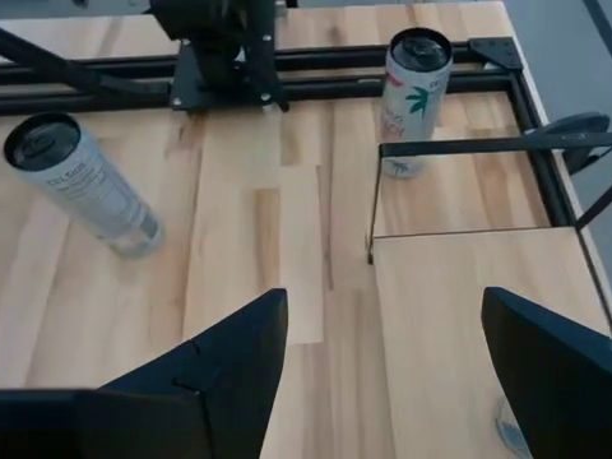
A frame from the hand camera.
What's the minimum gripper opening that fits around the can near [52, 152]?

53 millimeters

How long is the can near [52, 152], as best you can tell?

157 millimeters

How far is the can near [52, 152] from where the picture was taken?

302 millimeters

